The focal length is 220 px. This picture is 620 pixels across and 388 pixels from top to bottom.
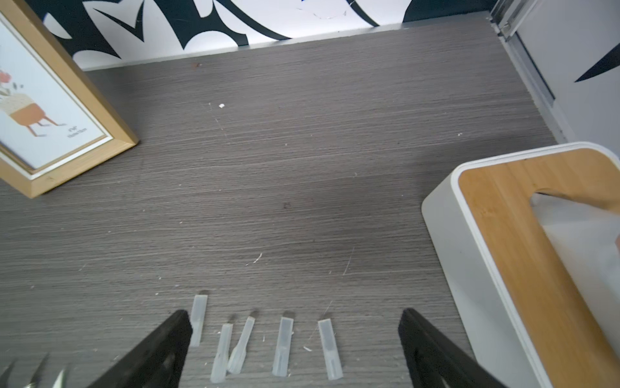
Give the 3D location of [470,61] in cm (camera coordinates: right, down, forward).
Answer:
(24.1, -17.5, 30.3)

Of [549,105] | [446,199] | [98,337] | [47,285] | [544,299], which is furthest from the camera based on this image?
[549,105]

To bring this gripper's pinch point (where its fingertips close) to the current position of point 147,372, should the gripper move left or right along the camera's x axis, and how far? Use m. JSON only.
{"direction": "left", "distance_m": 0.042}

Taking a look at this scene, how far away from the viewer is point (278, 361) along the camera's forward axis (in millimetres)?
191

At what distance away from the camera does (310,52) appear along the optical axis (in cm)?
34.7

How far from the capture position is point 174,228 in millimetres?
253

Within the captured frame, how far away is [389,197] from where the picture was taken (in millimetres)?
238

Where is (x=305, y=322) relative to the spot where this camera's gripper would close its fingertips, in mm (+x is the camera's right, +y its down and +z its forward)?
(6, 59, 106)

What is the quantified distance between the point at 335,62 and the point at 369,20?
104mm

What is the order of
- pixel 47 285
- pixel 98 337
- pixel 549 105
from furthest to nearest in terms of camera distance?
pixel 549 105 → pixel 47 285 → pixel 98 337

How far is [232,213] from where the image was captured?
0.824 ft

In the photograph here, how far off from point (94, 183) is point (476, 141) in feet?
1.600

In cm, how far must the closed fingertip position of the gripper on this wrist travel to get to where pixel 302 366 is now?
12.9

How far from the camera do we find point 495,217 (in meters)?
0.161

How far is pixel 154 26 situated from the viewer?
0.363m

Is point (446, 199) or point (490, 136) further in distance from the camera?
point (490, 136)

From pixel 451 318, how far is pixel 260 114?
0.304 m

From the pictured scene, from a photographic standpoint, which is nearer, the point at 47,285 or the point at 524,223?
the point at 524,223

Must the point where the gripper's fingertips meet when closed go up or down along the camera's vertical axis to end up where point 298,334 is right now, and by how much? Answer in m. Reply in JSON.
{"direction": "down", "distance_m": 0.067}

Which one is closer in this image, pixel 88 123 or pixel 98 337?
pixel 98 337

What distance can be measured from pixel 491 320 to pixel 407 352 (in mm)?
112

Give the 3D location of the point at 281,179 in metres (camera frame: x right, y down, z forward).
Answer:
(-0.021, -0.018, 0.261)

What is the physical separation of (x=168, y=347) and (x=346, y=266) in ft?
0.567

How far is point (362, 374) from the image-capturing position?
0.597 ft

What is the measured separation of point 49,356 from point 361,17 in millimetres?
570

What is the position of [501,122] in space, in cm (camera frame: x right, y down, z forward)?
(24.4, -8.2, 26.0)

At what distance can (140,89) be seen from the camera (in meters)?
0.358
